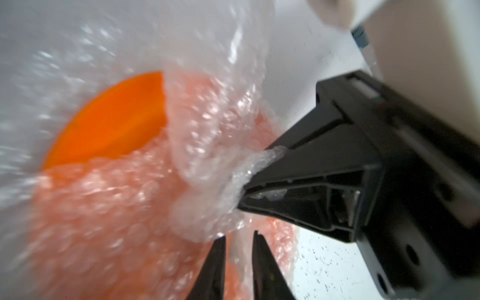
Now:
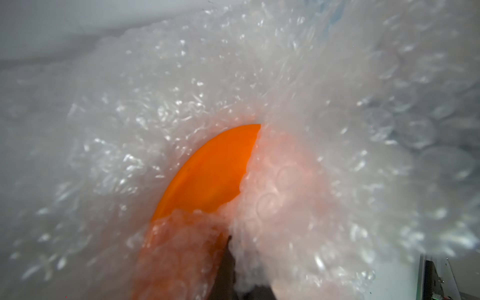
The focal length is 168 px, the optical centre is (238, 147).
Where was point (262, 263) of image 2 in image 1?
moved
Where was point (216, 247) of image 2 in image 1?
moved
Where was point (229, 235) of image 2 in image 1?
moved
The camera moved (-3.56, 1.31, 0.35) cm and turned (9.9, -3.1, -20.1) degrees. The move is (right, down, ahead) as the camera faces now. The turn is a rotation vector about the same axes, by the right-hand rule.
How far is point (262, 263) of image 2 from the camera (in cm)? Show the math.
Same point in image 1: it moved, so can't triangulate
Depth ≈ 7.2 cm
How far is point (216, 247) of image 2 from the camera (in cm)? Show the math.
Same point in image 1: it moved, so can't triangulate
Depth ≈ 9.1 cm
